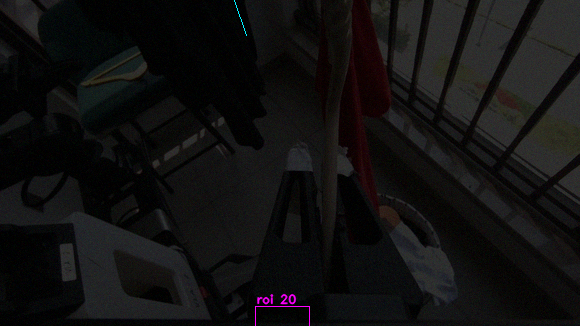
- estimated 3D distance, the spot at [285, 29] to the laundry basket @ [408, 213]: 1.33 m
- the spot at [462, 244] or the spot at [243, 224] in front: the spot at [462, 244]
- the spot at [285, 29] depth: 1.77 m
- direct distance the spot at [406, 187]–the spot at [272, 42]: 1.21 m
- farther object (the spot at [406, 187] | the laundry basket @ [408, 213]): the spot at [406, 187]
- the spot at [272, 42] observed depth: 1.86 m
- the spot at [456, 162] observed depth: 1.07 m
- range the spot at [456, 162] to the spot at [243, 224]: 0.99 m
